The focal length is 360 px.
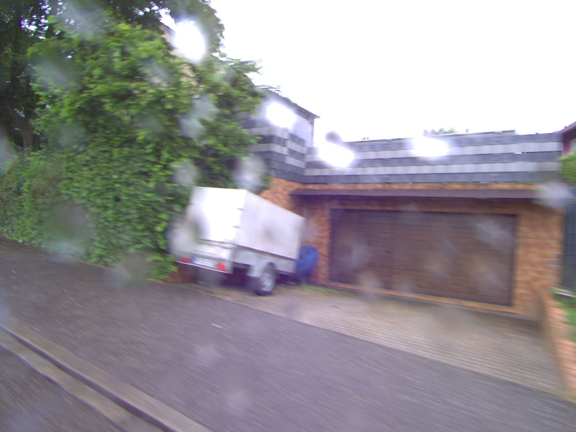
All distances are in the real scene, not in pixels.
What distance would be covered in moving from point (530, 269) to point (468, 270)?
1.28 m

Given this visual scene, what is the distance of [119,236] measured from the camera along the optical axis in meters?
6.37

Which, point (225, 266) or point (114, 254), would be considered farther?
point (114, 254)

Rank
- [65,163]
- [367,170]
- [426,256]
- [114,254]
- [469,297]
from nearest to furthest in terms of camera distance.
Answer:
[114,254]
[65,163]
[469,297]
[426,256]
[367,170]

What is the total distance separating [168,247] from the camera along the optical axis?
6332mm

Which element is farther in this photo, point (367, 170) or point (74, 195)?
point (367, 170)

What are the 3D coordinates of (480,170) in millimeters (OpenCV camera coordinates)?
(4366, -1001, 7810)

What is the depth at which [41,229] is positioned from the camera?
798 centimetres

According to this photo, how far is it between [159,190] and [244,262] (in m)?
1.82

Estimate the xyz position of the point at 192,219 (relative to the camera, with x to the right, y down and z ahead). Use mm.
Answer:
(-1649, 54, 6272)

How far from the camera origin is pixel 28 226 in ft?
27.6

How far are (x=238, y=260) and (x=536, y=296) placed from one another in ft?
20.3

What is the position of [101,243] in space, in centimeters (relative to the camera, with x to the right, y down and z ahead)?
(-343, 49, 680)

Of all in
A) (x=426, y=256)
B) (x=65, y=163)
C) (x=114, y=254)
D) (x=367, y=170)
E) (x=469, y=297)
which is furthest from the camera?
(x=367, y=170)

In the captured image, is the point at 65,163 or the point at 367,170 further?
the point at 367,170

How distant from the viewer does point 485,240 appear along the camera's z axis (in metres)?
7.91

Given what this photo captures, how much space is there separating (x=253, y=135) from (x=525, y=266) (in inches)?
274

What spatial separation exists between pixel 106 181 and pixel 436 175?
723 centimetres

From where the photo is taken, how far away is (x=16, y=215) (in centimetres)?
883

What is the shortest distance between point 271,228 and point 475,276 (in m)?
5.01

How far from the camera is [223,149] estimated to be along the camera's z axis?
26.0ft

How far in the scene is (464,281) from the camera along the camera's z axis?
812 centimetres

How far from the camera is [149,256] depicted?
612 centimetres
